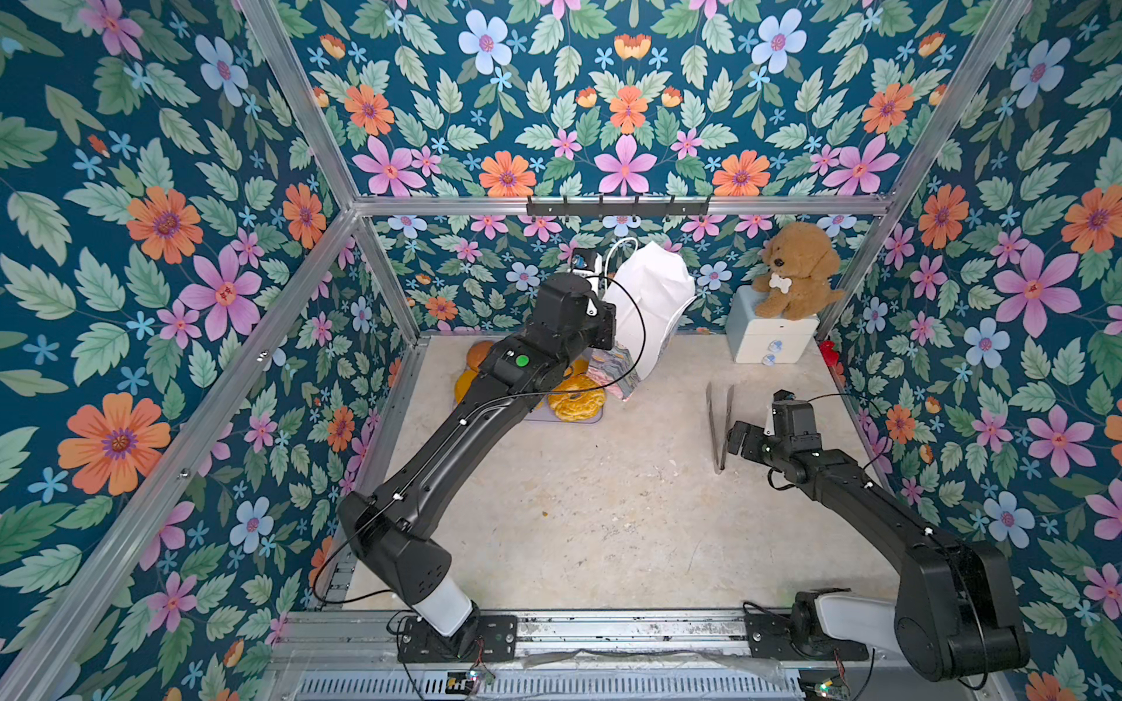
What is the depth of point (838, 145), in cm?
86.7
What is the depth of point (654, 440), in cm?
101.0
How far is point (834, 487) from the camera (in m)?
0.58
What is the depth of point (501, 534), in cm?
87.8
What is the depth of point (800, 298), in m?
0.99
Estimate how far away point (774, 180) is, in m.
0.93
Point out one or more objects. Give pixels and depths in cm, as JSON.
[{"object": "brown plush dog", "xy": [802, 273], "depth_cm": 93.1}, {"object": "red strawberry toy", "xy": [827, 351], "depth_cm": 119.9}, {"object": "aluminium frame post", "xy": [860, 291], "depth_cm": 109.2}, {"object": "white drawer cabinet", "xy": [754, 339], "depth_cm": 108.5}]
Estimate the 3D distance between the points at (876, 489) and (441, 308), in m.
1.08
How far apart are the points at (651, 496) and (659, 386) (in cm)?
29.3
